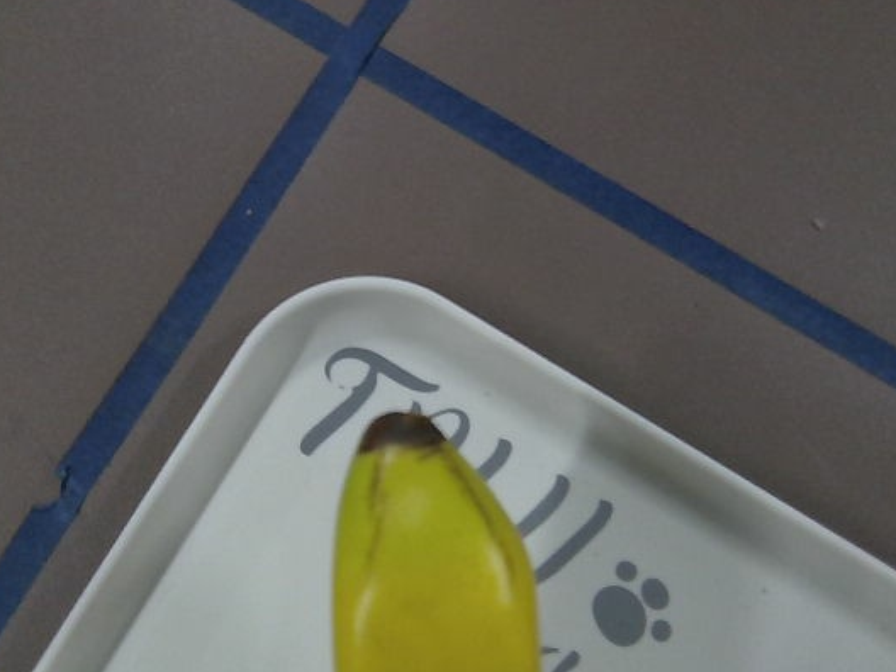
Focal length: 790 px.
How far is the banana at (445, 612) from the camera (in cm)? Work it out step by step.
Actual size ≈ 3.5 cm
Endpoints: (334, 619), (535, 607)
Size in the image = √((535 - 334)² + (619 - 607)²) = 201 px
Distance = focal length · actual size / size in the image = 790 · 3.5 / 201 = 13.8 cm
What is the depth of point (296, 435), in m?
0.191
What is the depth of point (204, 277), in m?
0.197
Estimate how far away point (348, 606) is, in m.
0.137
